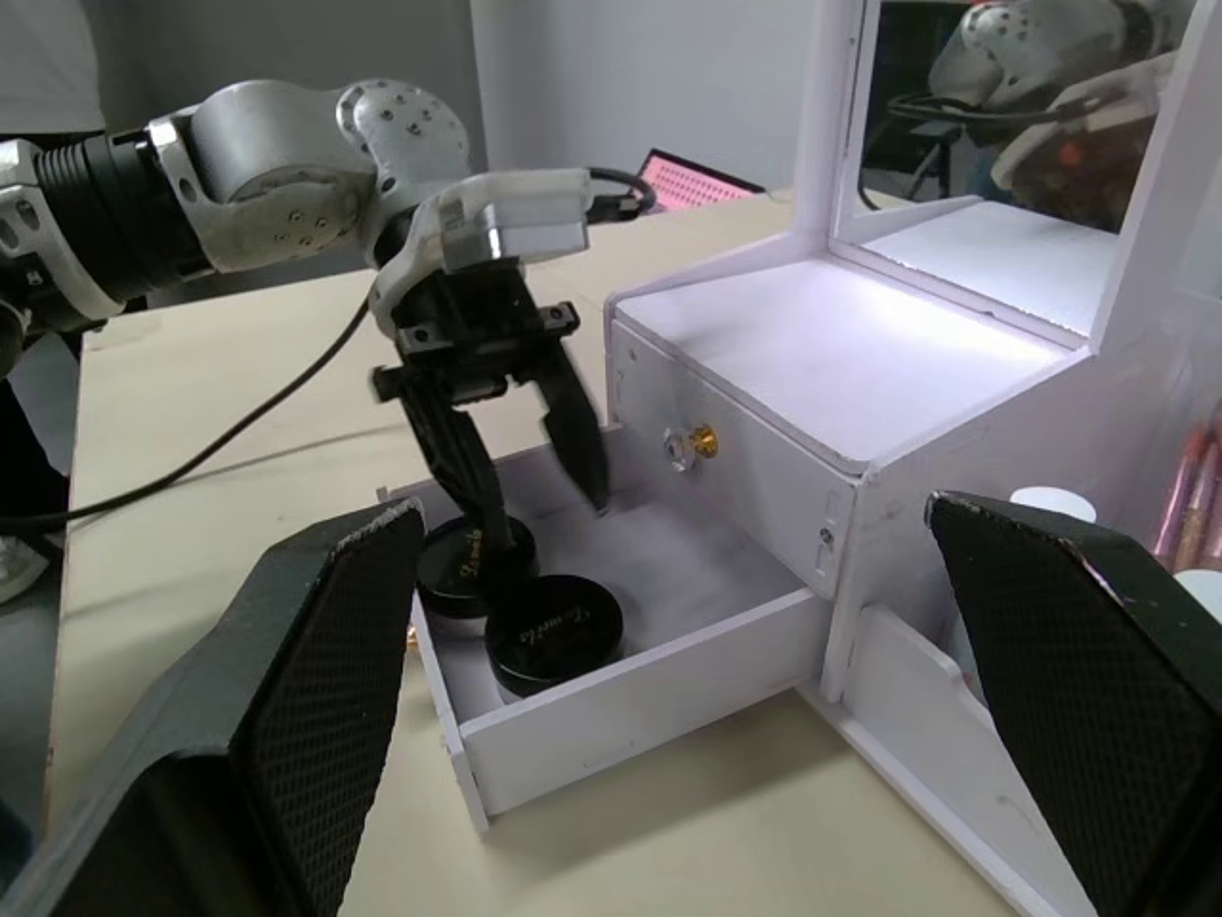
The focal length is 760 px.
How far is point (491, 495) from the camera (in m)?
0.299
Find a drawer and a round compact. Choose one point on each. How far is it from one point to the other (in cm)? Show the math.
Drawer: pixel (791, 501), depth ≈ 26.1 cm
Round compact: pixel (554, 629), depth ≈ 28.2 cm
Gap in the image plane ≈ 9.7 cm
Depth gap = 28.2 − 26.1 = 2.1 cm
Total distance = √(gap in the image plane² + depth gap²) = √(9.7² + 2.1²) = 9.9 cm
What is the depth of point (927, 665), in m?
0.236
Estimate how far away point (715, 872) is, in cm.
24.5
